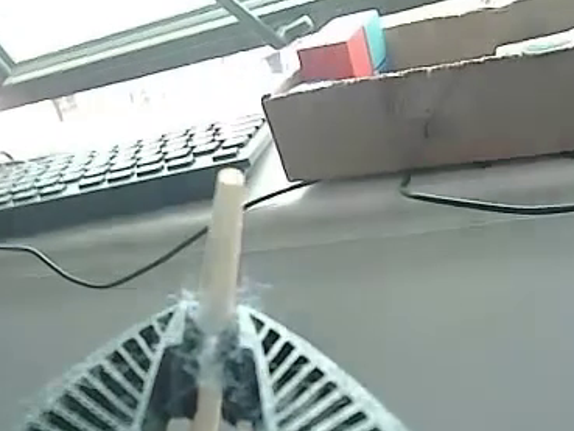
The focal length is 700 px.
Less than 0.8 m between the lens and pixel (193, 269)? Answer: yes
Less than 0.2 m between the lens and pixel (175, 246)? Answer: no
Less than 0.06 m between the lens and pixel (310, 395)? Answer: no
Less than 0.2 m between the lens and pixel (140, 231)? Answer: no
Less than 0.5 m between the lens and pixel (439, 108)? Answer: yes
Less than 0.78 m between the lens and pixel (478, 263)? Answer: yes
